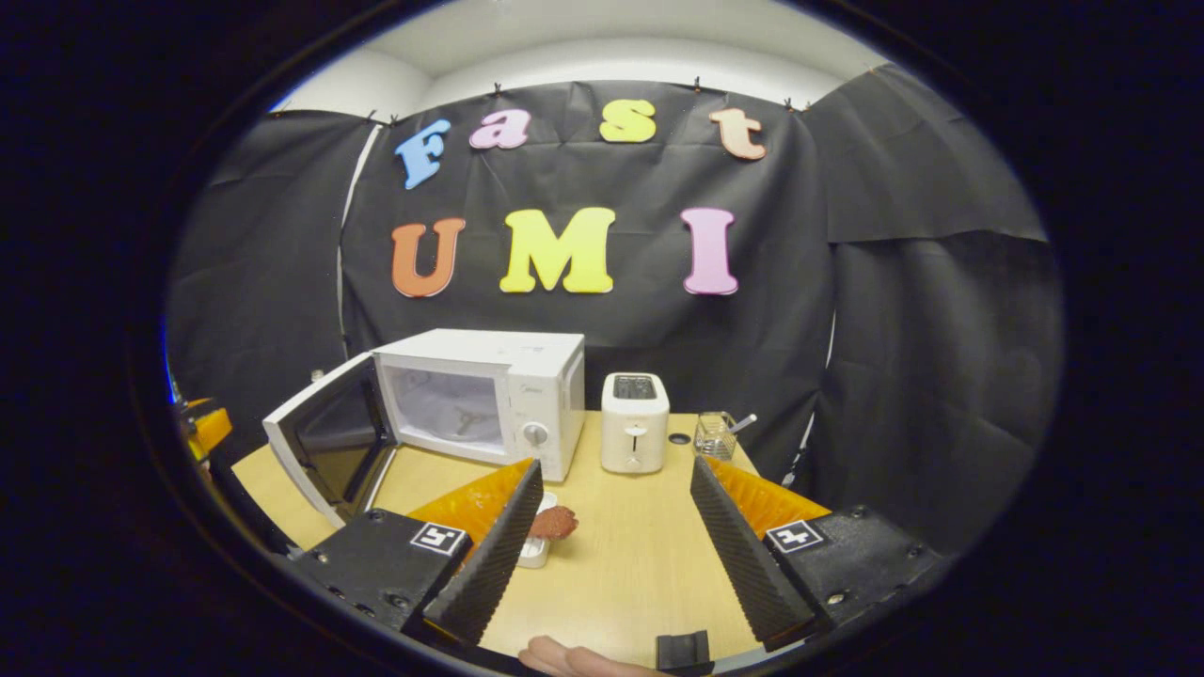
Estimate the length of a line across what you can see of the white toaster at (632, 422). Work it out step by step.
Physical span ~ 12.4 cm
Opposite edges: (602, 422), (667, 423)
Apparent span = sqrt((667 - 602)**2 + (423 - 422)**2) = 65 px
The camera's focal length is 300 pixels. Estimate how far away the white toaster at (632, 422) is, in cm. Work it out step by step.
Depth = focal length * physical span / apparent span = 300 * 12.4 / 65 = 57.2 cm
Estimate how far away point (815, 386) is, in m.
0.83
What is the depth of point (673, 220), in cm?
84.0
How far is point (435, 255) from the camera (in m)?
0.89
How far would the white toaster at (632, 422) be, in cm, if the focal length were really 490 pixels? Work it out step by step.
Depth = focal length * physical span / apparent span = 490 * 12.4 / 65 = 93.5 cm
